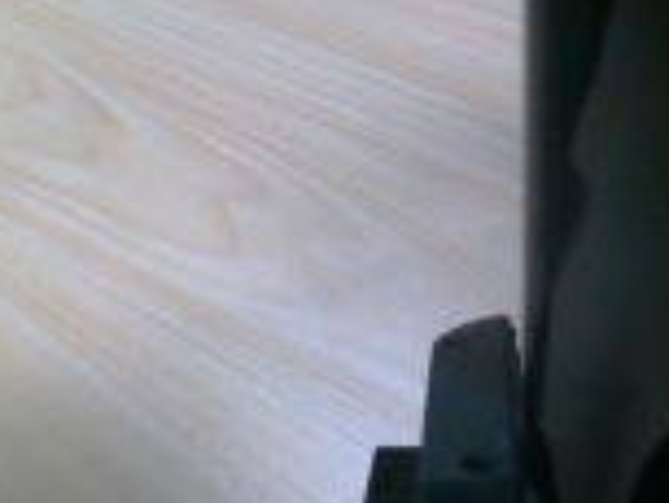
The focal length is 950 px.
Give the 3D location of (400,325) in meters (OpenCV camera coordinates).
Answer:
(0.016, 0.018, 0.232)

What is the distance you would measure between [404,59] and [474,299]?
10.9cm

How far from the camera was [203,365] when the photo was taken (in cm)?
24.3

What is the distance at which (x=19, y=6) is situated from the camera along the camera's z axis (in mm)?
419

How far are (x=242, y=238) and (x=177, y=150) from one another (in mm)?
53

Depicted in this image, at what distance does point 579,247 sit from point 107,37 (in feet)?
1.126

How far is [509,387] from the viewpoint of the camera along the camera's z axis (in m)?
0.088

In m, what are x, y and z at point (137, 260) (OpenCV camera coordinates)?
(-0.054, 0.003, 0.280)

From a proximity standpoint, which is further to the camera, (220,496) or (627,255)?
(220,496)

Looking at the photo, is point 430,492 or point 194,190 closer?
point 430,492

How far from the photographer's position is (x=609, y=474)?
2.85 inches

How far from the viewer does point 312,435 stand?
217 mm

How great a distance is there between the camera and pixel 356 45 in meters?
0.325

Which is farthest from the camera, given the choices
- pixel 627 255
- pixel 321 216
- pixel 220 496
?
pixel 321 216

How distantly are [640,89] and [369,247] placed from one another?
0.203m

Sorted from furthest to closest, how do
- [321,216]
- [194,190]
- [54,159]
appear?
1. [54,159]
2. [194,190]
3. [321,216]

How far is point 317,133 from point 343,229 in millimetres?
46

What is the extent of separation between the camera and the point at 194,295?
0.263 meters

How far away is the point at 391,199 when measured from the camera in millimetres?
265

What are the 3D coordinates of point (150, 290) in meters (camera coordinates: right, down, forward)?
(-0.049, 0.011, 0.270)

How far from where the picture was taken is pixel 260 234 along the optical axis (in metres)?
0.272

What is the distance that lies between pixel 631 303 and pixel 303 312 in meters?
0.186
